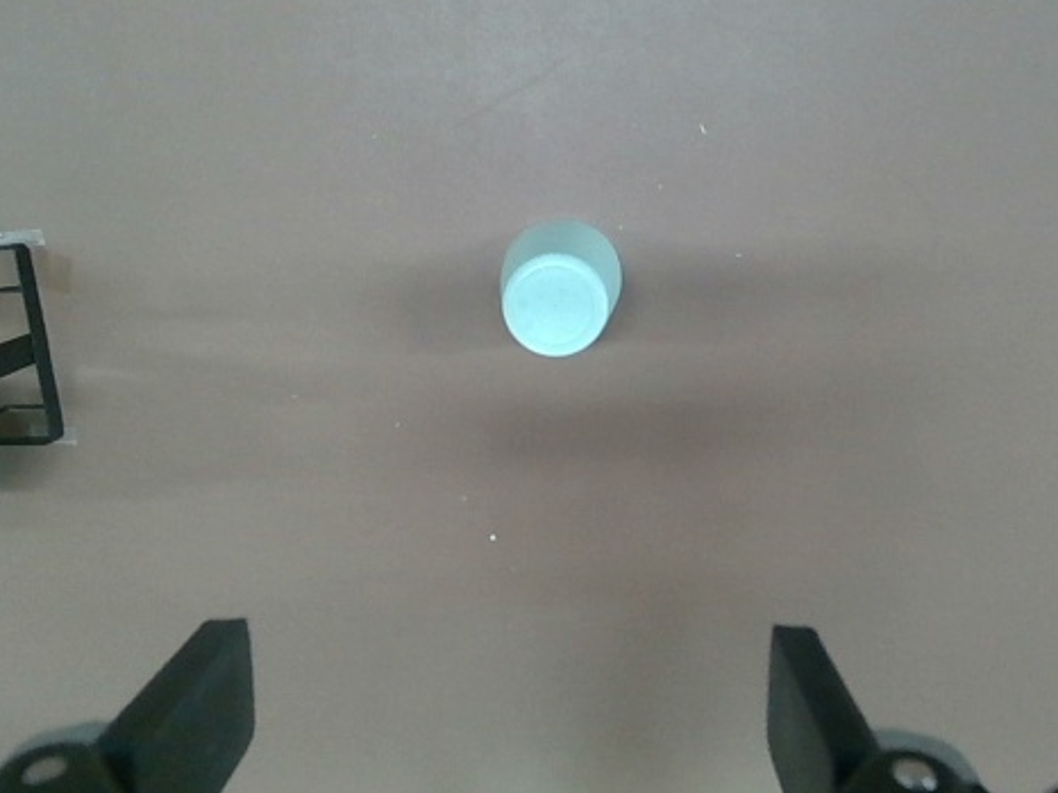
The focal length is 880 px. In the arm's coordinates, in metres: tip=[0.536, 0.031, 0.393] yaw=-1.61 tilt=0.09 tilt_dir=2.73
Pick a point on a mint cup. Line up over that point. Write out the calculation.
Mint cup: at (559, 289)
Where the gripper would land: (570, 321)
Offset right in the picture ~ -0.006 m
Offset up in the picture ~ 0.019 m
Picture right, in the arm's axes = (cos(yaw), sin(yaw)) = (cos(-1.61), sin(-1.61)) = (-0.039, -0.999)
Picture up, in the arm's axes = (-sin(yaw), cos(yaw)) = (0.999, -0.039)
Move = offset right * picture right + offset up * picture up = -0.006 * (-0.039, -0.999) + 0.019 * (0.999, -0.039) = (0.019, 0.005) m
Target = tip + move = (0.536, 0.031) + (0.019, 0.005) = (0.555, 0.036) m
Distance to move = sqrt(0.019**2 + 0.005**2) = 0.01965 m
Lined up before the move (within 0.02 m)? 0.01965 < 0.02, so yes
